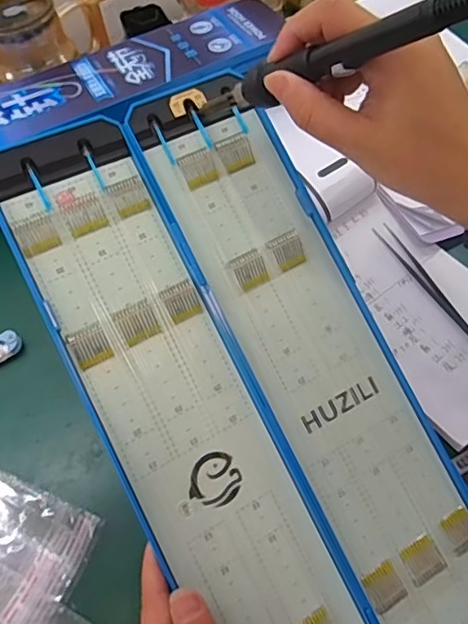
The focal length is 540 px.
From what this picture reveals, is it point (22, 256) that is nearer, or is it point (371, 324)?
point (22, 256)

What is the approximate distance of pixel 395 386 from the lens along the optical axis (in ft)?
1.134

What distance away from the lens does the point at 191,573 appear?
311 mm

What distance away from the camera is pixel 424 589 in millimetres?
331

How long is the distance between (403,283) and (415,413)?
118 millimetres

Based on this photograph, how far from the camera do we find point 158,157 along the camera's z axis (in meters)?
0.338

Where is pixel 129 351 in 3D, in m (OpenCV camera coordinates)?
(-0.059, 0.021, 0.320)

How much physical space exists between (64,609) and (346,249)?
0.311 meters

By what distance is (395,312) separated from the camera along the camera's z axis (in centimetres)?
41.2

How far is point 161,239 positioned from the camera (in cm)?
33.5

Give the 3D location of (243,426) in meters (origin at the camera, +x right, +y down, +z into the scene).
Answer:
(0.006, 0.066, 0.327)

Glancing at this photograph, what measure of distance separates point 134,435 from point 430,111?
228mm

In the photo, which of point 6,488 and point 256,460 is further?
point 6,488

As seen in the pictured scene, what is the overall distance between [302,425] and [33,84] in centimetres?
39.4

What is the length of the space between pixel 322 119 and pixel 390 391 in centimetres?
18.2

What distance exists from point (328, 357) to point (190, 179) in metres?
0.143

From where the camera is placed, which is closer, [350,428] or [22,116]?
[350,428]

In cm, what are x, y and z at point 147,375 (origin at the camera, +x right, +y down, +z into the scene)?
(-4.9, 3.5, 32.1)

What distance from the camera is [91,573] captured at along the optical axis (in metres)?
0.339

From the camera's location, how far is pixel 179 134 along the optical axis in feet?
1.128

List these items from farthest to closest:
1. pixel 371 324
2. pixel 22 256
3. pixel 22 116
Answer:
1. pixel 22 116
2. pixel 371 324
3. pixel 22 256

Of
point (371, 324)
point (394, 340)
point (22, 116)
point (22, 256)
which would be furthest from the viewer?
point (22, 116)

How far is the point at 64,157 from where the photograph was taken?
325 millimetres
